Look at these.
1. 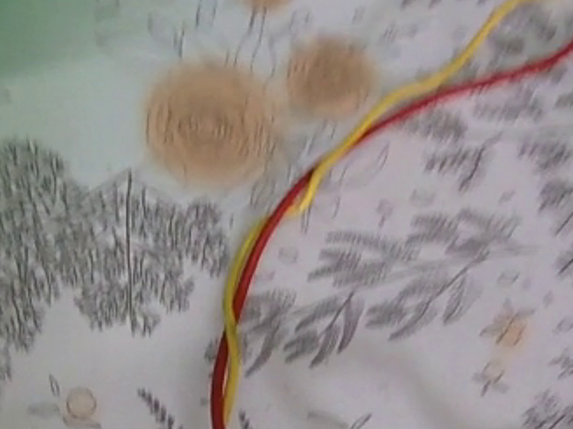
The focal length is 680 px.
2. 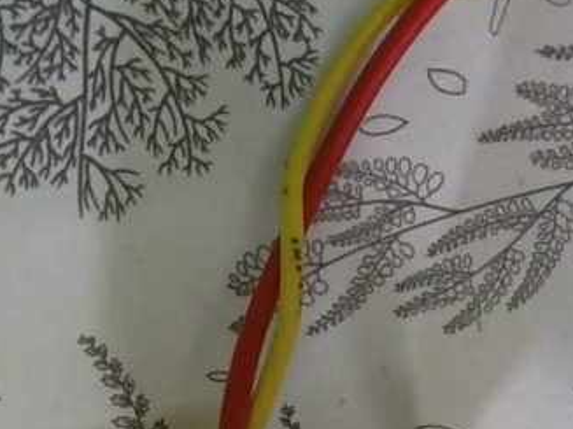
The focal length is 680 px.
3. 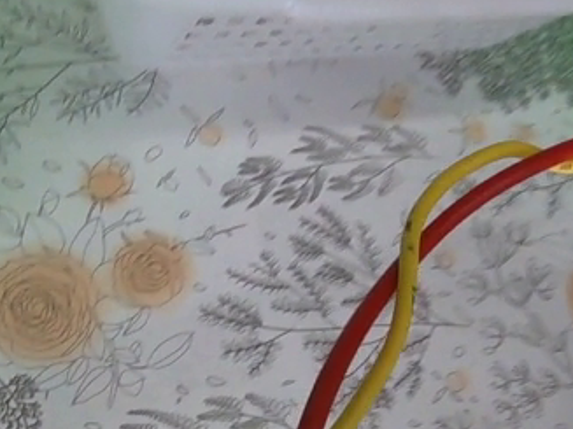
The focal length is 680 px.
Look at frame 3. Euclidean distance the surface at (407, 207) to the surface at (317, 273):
2.2 in.
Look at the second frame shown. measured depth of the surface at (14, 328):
3.4 in.
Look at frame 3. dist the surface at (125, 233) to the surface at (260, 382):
3.0 in.
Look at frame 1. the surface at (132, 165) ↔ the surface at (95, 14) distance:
2.0 in.
